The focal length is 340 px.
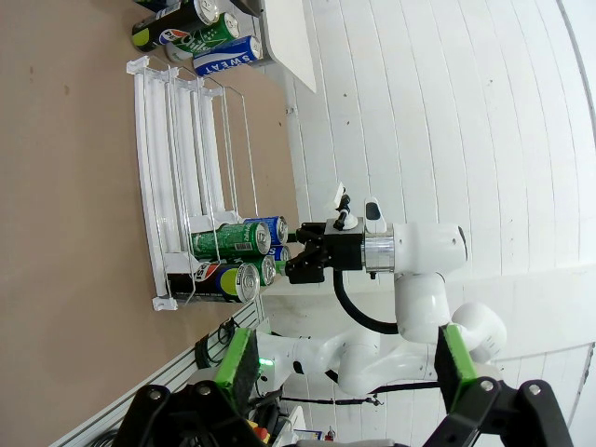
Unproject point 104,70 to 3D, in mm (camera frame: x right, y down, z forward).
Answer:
(-268, -219, 380)

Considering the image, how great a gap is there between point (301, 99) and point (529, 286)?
1763 millimetres

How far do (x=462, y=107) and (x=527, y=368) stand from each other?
1.641 metres

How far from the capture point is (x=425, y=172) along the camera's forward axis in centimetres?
176.8

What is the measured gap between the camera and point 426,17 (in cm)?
163.2

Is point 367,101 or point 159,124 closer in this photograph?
point 159,124

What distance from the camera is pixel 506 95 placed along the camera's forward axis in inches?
61.59

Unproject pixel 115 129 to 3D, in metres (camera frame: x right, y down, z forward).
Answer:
(-0.251, -0.136, 0.408)

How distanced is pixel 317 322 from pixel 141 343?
1795 mm

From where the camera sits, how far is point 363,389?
0.805 meters

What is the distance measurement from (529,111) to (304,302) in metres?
1.821

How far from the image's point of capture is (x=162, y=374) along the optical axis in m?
0.637

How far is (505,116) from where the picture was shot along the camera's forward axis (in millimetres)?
1584

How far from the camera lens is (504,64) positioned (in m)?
1.539

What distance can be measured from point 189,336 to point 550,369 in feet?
7.241

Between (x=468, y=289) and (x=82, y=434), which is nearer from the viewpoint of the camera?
(x=82, y=434)

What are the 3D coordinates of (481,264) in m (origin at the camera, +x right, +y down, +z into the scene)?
(1.045, 0.204, 1.713)

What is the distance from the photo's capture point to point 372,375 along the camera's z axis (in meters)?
0.803

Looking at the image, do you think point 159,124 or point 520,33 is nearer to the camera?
point 159,124

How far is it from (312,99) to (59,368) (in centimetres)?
192.5

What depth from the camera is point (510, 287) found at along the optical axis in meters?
1.649
